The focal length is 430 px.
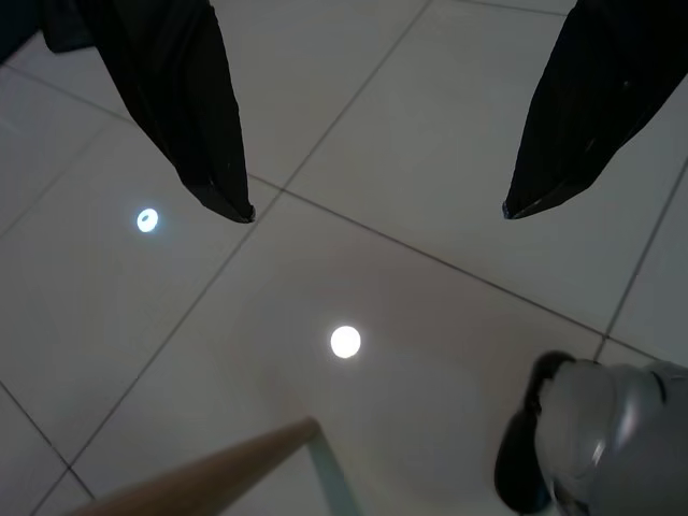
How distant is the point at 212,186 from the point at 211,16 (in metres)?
0.03

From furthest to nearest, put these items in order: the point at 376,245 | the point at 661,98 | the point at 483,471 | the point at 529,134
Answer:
the point at 376,245 > the point at 483,471 > the point at 529,134 > the point at 661,98

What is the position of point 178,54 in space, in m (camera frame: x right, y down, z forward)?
(-0.027, -0.034, 0.069)

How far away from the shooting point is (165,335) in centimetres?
71.8

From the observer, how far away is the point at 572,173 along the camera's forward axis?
0.09m

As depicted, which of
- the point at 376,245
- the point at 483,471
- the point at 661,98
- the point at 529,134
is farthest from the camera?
the point at 376,245

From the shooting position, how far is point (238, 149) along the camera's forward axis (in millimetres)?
96

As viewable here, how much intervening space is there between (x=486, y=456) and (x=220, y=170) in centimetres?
55.1

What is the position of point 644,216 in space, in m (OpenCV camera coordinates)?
(0.426, -0.068, 0.594)

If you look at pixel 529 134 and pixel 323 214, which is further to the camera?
pixel 323 214

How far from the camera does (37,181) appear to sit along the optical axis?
102.0 cm

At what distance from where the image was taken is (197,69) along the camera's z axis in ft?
0.24

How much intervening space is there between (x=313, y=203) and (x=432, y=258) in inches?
9.32

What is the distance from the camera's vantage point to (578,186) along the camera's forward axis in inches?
3.50

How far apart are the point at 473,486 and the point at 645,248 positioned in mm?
394

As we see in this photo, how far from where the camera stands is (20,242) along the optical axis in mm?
943

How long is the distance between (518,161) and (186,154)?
0.08 metres

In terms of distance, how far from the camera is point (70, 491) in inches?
25.38

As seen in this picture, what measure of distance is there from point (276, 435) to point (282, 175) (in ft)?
1.62

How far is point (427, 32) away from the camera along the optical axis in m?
0.88

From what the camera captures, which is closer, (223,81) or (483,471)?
(223,81)

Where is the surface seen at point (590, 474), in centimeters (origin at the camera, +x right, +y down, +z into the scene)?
(12.5, 10.6, 21.2)

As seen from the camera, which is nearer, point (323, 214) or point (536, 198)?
point (536, 198)
